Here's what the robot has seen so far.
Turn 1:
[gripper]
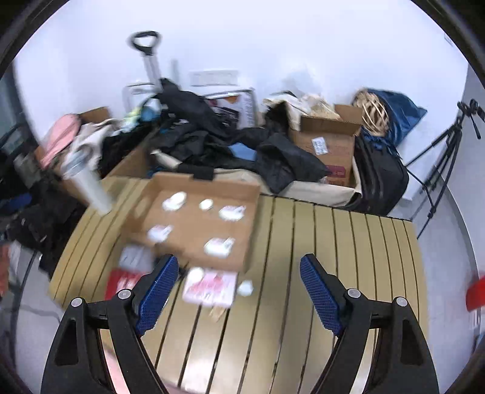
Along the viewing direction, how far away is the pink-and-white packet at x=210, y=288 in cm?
35.4 cm.
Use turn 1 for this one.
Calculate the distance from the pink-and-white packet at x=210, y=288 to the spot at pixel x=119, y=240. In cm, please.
30.1 cm.
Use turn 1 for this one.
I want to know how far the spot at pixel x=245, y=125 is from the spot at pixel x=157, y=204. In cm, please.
57.3 cm.
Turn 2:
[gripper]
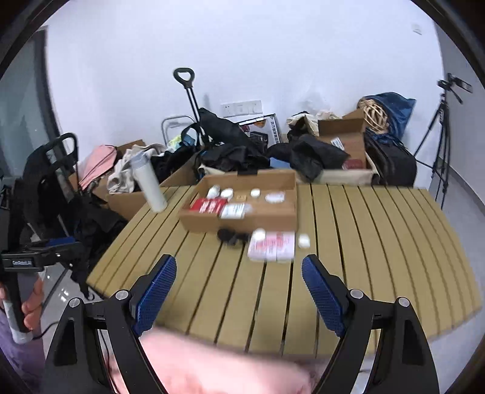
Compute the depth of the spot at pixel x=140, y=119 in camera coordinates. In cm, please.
117.9 cm.
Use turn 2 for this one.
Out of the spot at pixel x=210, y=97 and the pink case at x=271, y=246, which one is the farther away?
The spot at pixel x=210, y=97.
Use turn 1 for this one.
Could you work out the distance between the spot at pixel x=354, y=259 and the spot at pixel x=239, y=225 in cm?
31.1 cm.
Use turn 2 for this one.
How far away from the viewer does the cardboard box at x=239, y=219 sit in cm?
45.1 cm.
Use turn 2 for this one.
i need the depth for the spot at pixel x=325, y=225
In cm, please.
44.8 cm.
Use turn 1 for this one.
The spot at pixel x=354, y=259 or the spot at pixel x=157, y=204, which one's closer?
The spot at pixel x=354, y=259.
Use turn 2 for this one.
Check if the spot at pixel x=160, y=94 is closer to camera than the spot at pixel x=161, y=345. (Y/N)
N.
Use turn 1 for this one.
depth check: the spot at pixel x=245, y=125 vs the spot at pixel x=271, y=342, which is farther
The spot at pixel x=245, y=125.
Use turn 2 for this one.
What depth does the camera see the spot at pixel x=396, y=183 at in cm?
51.1 cm.
